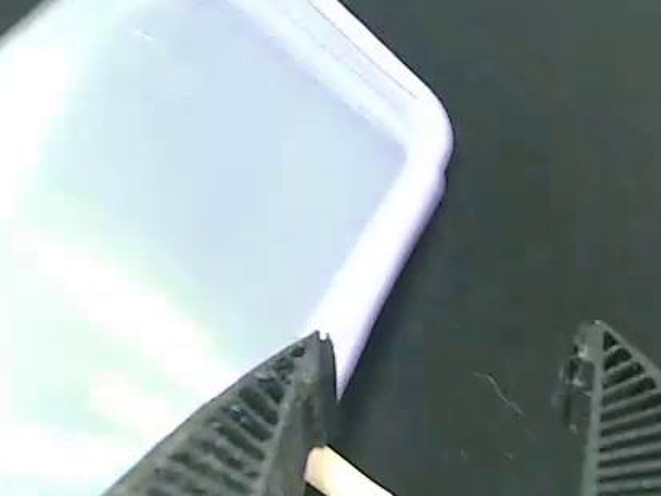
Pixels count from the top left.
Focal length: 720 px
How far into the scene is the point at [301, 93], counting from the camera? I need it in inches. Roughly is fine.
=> 11in
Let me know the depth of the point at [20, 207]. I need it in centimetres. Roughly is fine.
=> 23cm
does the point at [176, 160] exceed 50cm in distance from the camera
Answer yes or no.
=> no
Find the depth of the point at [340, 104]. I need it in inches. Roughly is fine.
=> 11in
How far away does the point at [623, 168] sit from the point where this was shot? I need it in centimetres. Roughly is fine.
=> 30cm
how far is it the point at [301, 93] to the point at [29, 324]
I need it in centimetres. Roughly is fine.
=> 12cm
